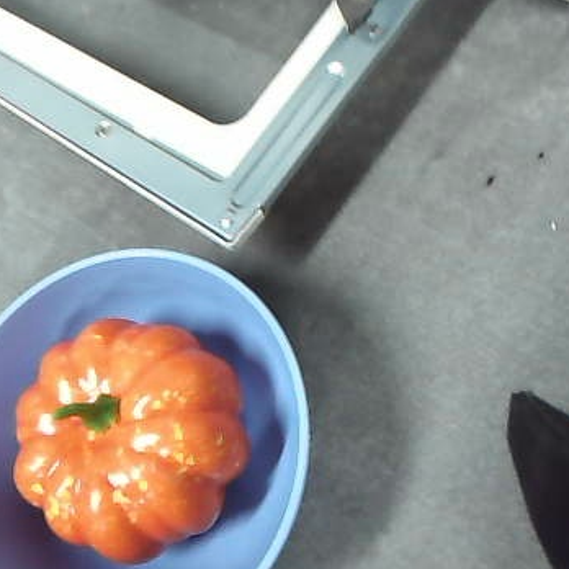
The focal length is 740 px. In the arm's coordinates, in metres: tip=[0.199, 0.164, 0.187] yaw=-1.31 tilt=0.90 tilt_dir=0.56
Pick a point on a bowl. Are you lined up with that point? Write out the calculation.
Bowl: pixel (259, 389)
Going straight down, the gripper lands at: (394, 529)
Gap right in the picture ≈ -0.046 m
Gap up in the picture ≈ 0.049 m
Picture right, in the arm's axes = (cos(yaw), sin(yaw)) = (cos(-1.31), sin(-1.31)) = (0.258, -0.966)
Picture up, in the arm's axes = (-sin(yaw), cos(yaw)) = (0.966, 0.258)
Move = gap right × picture right + gap up × picture up = -0.046 × (0.258, -0.966) + 0.049 × (0.966, 0.258) = (0.035, 0.057) m
Goal = tip + move = (0.199, 0.164) + (0.035, 0.057) = (0.234, 0.221) m
Distance to move = √(0.035² + 0.057²) = 0.067 m
Lined up (within 0.02 m)? 0.067 ≥ 0.02, so no
